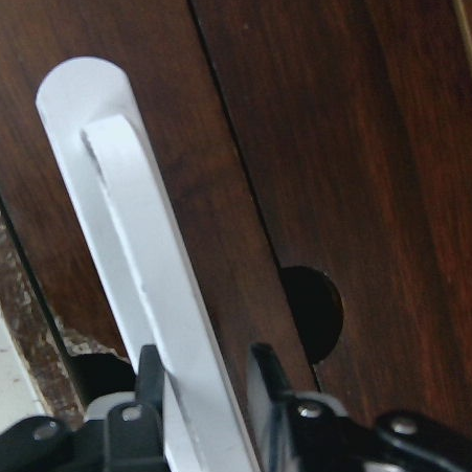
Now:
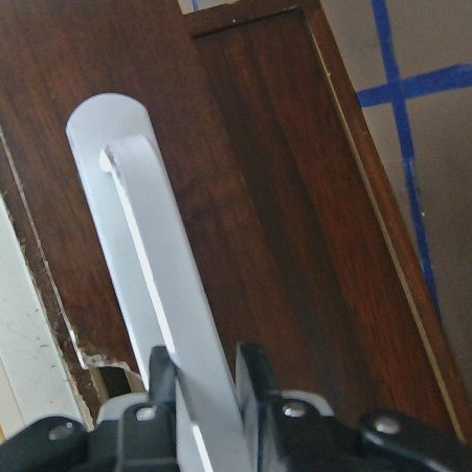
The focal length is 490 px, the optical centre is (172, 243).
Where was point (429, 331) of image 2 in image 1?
out of view
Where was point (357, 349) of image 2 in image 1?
[451, 340]
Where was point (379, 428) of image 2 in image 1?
on the gripper
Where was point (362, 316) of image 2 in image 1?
[461, 295]
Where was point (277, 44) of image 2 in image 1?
out of view
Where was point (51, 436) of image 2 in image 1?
on the gripper
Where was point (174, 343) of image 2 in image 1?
moved
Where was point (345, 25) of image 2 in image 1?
out of view
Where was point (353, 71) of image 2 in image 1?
out of view
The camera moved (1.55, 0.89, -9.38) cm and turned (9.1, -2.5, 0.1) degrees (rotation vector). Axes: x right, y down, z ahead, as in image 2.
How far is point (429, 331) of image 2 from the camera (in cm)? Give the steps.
Match in image 1: out of view, so can't triangulate
Depth ≈ 28.2 cm
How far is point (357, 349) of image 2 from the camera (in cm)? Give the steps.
Match in image 1: (451, 340)
Lens distortion: small
With the camera's turn undone = (451, 340) rotated by (-9.1, 2.5, -0.1) degrees = (494, 428)
Shift in x = 494 - 357 = 137 px
Pixels from centre = 494 - 172 = 322 px
Depth = (focal length · move right - pixels from centre · move ahead) / shift = (490 · 1.55 - 322 · (-9.38)) / 137 = (759.5 - (-3020.36)) / 137 = 3779.86 / 137 = 27.6 cm
